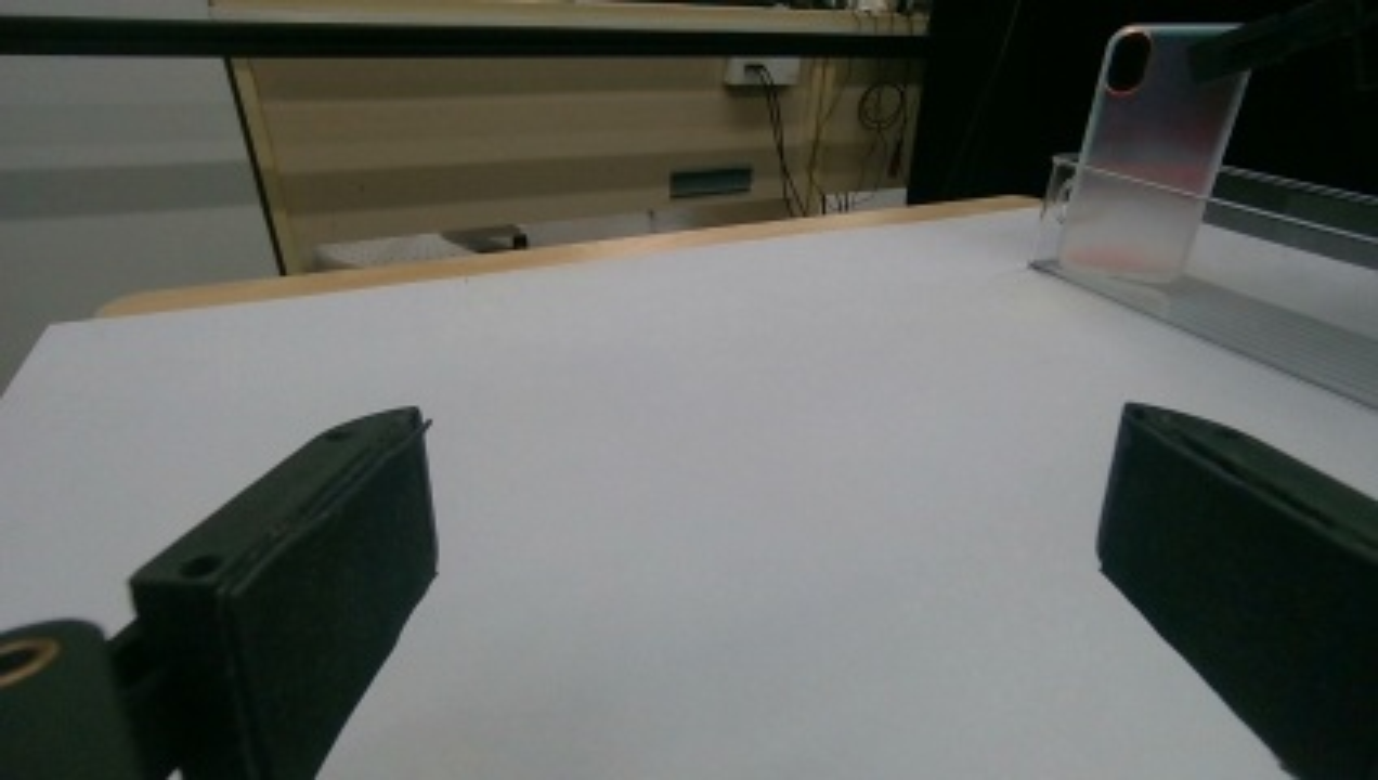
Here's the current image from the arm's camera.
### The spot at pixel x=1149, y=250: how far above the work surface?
37 mm

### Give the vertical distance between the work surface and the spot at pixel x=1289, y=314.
27 mm

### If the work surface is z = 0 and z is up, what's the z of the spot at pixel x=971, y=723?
0 mm

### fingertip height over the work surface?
93 mm

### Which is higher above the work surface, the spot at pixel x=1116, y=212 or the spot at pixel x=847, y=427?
the spot at pixel x=1116, y=212

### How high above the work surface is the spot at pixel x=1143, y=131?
94 mm

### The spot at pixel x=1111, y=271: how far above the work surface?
18 mm

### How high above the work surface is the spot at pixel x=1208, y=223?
60 mm

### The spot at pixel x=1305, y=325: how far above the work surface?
24 mm

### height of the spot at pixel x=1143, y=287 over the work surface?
15 mm

